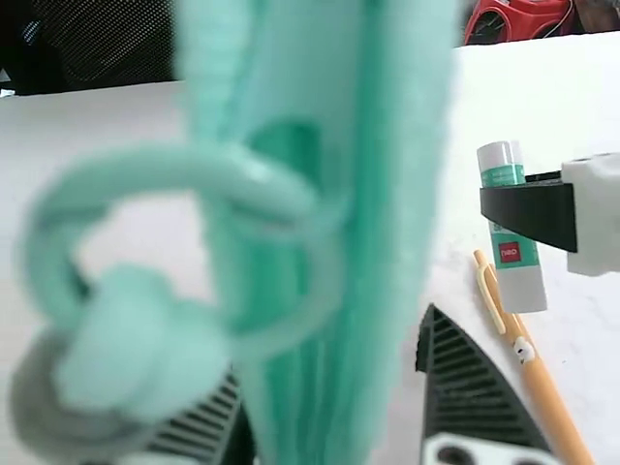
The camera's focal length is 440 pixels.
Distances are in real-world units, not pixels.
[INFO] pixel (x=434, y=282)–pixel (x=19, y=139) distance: 325 millimetres
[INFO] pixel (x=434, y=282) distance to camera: 248 millimetres
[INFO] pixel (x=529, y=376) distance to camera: 209 millimetres
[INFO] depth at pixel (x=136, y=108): 363 millimetres
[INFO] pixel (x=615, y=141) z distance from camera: 331 millimetres
